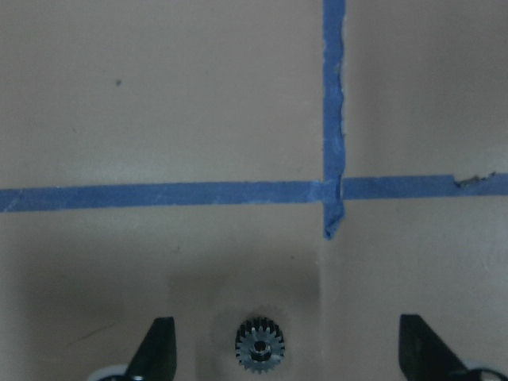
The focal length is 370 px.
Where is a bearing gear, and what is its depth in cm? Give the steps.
Position in the image: (259, 347)
Endpoints: (235, 350), (283, 340)
Span in the image = sqrt((283 - 235)^2 + (350 - 340)^2) = 49 px
Real span: about 2.2 cm
Depth = focal length * real span / span in the image = 370 * 2.2 / 49 = 16.6 cm
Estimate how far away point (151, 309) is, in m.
0.166
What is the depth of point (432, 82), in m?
0.162
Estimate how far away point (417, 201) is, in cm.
16.6
